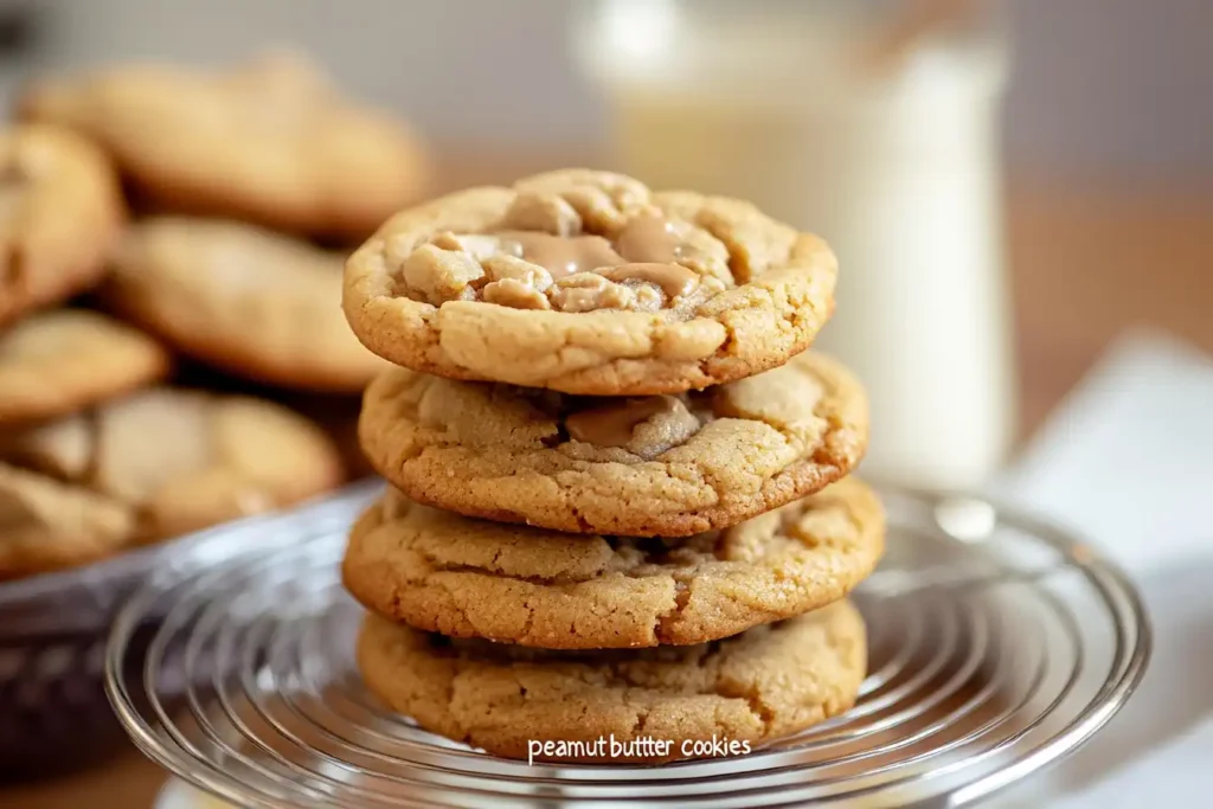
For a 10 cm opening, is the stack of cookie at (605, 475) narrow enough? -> Yes
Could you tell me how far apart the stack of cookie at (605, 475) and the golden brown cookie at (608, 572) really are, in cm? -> Approximately 1.7 cm
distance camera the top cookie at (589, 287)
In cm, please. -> Approximately 31.0 cm
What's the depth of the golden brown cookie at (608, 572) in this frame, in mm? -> Approximately 315 mm
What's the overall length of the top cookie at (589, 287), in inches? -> Approximately 2.9 in
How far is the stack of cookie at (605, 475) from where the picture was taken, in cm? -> Approximately 30.7 cm
